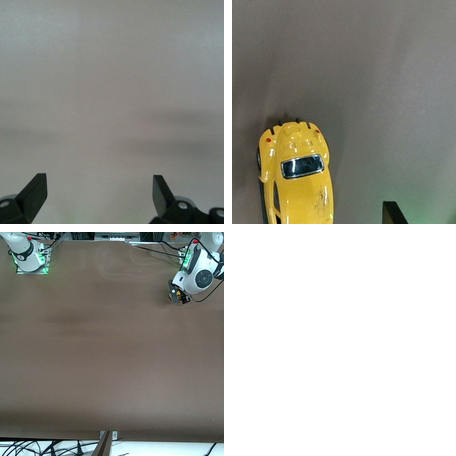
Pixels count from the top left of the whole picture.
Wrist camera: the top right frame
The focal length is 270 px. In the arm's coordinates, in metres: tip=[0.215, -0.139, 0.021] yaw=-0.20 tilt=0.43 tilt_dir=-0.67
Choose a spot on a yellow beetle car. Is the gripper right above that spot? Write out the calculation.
Yellow beetle car: pixel (297, 202)
Where the gripper would land: (304, 206)
Gap right in the image ~ -0.004 m
Gap up in the image ~ 0.006 m
Image right, in the arm's axes = (cos(yaw), sin(yaw)) = (cos(-0.20), sin(-0.20)) = (0.980, -0.199)
Image up, in the arm's axes = (-sin(yaw), cos(yaw)) = (0.199, 0.980)
Move = gap right * image right + gap up * image up = -0.004 * (0.980, -0.199) + 0.006 * (0.199, 0.980) = (-0.003, 0.007) m
New position = tip + move = (0.215, -0.139) + (-0.003, 0.007) = (0.212, -0.132) m
Distance to move = sqrt((-0.003)**2 + 0.007**2) = 0.008 m
Lined up (within 0.02 m)? 0.008 < 0.02, so yes
